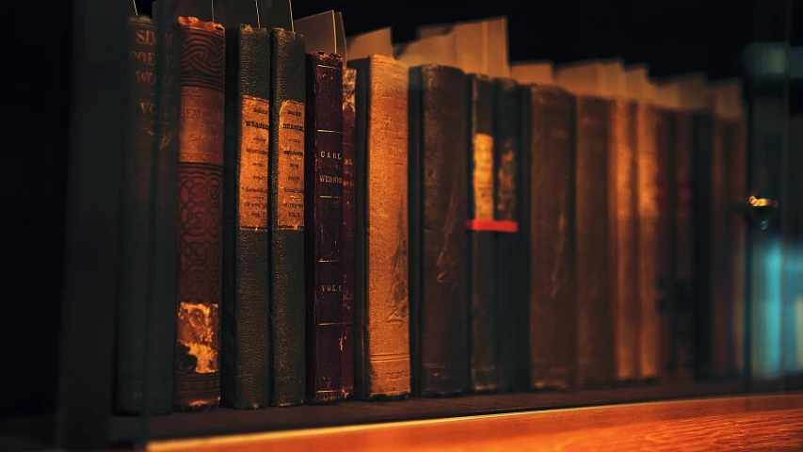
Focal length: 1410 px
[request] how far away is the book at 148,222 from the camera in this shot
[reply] 67.7 cm
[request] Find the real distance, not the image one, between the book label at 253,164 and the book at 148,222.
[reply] 8.0 cm
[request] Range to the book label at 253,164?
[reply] 73.6 cm
